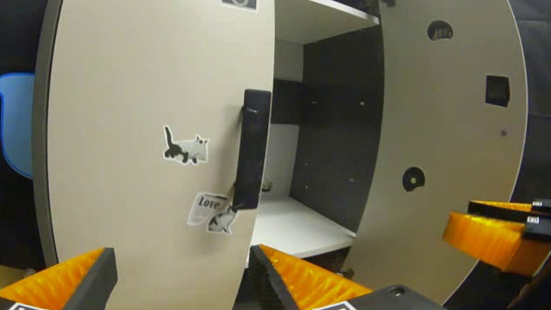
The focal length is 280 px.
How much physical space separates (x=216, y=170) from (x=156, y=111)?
0.103 m

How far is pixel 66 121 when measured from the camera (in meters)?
0.217

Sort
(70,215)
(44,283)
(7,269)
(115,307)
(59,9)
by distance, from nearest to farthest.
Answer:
(44,283)
(59,9)
(70,215)
(115,307)
(7,269)

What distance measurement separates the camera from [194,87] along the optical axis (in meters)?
0.278

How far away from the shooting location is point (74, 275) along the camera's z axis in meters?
0.094

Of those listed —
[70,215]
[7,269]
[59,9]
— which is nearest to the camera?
[59,9]

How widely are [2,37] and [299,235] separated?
85.0 cm

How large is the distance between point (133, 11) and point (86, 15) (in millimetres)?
52

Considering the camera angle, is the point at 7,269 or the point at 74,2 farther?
the point at 7,269

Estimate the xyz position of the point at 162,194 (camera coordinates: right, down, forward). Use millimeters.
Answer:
(-124, 53, 289)

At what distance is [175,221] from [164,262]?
0.073 metres

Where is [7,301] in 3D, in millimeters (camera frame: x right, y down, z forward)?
(-86, 70, 51)

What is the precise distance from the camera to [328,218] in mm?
610

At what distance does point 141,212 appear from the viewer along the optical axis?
0.283 m

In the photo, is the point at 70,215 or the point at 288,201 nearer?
the point at 70,215

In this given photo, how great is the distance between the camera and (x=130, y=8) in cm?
22.2

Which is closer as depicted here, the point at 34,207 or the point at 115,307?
the point at 115,307

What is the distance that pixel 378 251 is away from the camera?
1.480 ft

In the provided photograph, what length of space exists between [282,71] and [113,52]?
482mm

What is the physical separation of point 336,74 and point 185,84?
396 mm

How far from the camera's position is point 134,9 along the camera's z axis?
22.4 centimetres

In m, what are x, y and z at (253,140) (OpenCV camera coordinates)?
(-0.022, -0.017, 0.289)

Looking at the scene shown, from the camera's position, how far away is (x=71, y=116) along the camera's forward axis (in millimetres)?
218
